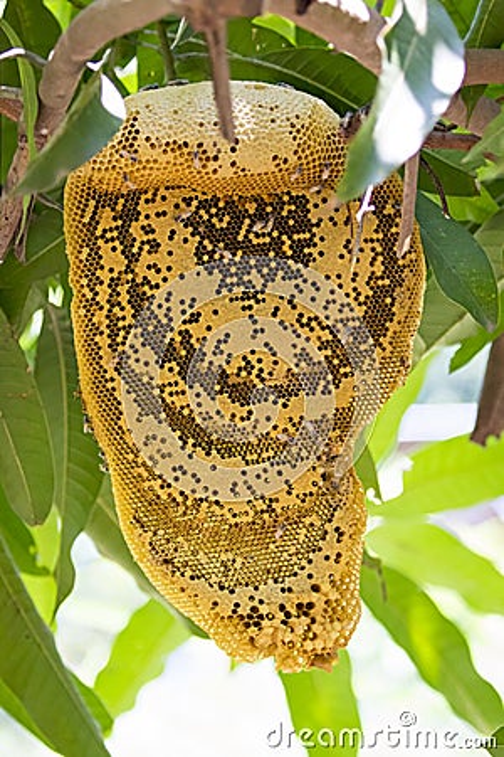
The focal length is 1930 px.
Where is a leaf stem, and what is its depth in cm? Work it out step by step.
Position in the image: (165, 52)
Edges: (160, 21), (172, 79)
Apparent span = √((172 − 160)² + (79 − 21)²) = 59 px
Actual span ≈ 2.9 cm
Depth = focal length × actual span ÷ apparent span = 1930 × 2.9 ÷ 59 = 94.9 cm
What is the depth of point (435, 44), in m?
0.68
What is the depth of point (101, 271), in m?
0.81
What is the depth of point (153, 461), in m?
0.80
